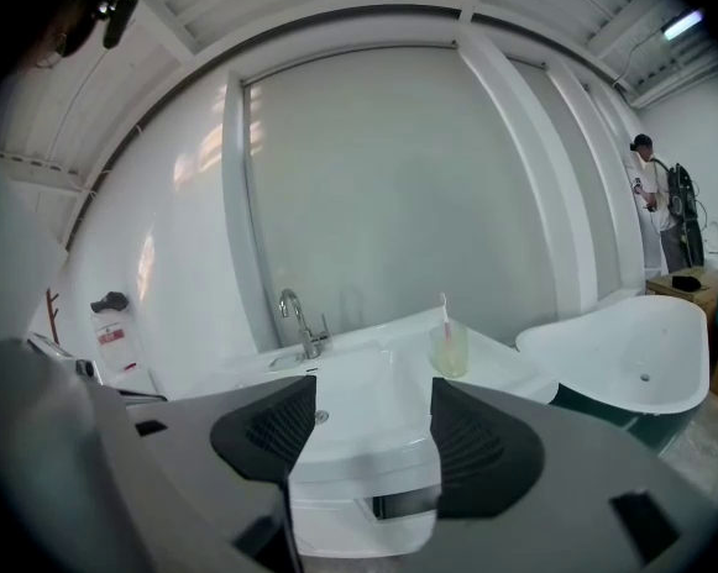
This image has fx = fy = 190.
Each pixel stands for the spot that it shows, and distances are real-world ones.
The vector from the spot at 509,145 to the spot at 481,157 has a length of 25.2 centimeters.
The spot at 214,298 and the spot at 493,368 sit about 98.5 centimeters from each other.
Relative to the camera, the spot at 214,298 sits at a depth of 70.6 centimeters.
Between the spot at 481,157 and the spot at 249,174, the nearer to the camera turns out to be the spot at 481,157.
Relative to the camera, the spot at 425,306 sits at a depth of 79.2 centimeters.
The spot at 493,368 sits 29.7 centimeters from the camera.
